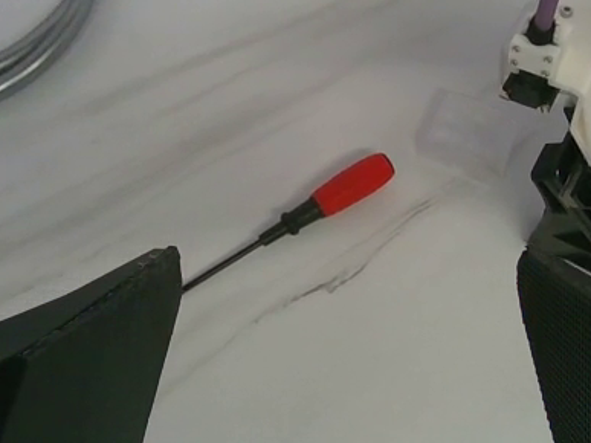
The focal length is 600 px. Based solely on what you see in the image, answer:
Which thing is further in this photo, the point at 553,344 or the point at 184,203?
the point at 184,203

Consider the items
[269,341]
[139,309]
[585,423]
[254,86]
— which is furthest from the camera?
[254,86]

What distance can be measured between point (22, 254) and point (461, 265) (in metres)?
0.28

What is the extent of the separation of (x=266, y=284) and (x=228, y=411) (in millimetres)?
77

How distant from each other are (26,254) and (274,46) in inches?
8.63

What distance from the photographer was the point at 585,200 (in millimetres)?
278

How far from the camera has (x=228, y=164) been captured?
40.7cm

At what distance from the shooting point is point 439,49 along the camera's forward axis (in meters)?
0.45

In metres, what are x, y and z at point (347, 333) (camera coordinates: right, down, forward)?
(0.032, 0.069, 0.372)

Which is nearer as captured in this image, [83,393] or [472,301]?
[83,393]

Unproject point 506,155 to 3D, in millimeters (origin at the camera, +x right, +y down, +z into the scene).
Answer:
(152, -48, 419)

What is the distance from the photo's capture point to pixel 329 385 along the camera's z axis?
36.1cm

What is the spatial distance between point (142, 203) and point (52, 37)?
5.27 inches

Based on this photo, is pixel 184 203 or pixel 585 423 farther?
pixel 184 203

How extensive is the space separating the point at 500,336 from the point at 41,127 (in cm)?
33.1

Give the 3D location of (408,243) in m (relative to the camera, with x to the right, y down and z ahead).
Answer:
(0.075, 0.014, 0.393)

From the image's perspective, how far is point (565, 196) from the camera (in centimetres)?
28.0

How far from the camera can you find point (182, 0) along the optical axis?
45.2 centimetres

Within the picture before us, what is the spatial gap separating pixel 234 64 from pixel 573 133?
0.829ft

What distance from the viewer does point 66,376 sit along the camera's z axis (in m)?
0.11

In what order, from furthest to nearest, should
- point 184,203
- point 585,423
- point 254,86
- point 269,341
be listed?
point 254,86 → point 184,203 → point 269,341 → point 585,423

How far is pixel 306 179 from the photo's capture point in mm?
406

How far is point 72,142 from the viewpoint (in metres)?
0.41
